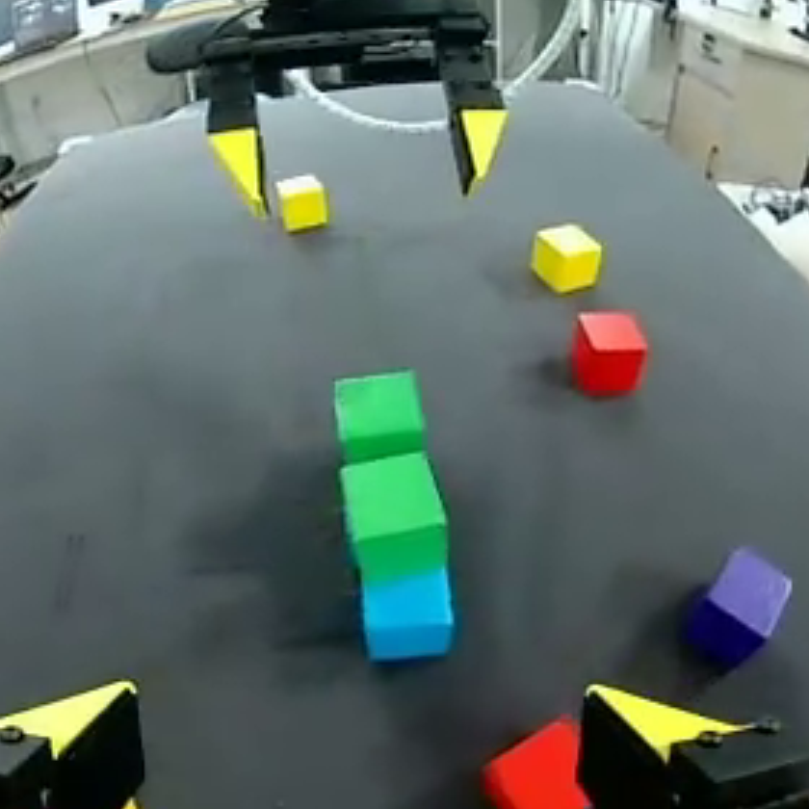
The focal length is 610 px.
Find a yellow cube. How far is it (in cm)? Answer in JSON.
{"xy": [570, 255], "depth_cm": 33.1}
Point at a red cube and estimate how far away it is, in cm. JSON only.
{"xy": [608, 342], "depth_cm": 27.9}
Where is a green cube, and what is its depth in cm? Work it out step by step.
Location: (391, 501)
Opposite edges: (382, 461), (408, 576)
Span in the image = √((408 - 382)² + (576 - 461)²) = 118 px
Physical span ≈ 4.0 cm
Distance = focal length · physical span / span in the image = 610 · 4.0 / 118 = 20.7 cm
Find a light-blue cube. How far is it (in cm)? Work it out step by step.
Location: (408, 619)
Opposite edges: (365, 622), (451, 610)
Span in the image = √((451 - 365)² + (622 - 610)²) = 87 px
Physical span ≈ 3.0 cm
Distance = focal length · physical span / span in the image = 610 · 3.0 / 87 = 21.0 cm
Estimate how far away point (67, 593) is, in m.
0.25
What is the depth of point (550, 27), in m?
2.16
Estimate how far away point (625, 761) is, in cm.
8.4
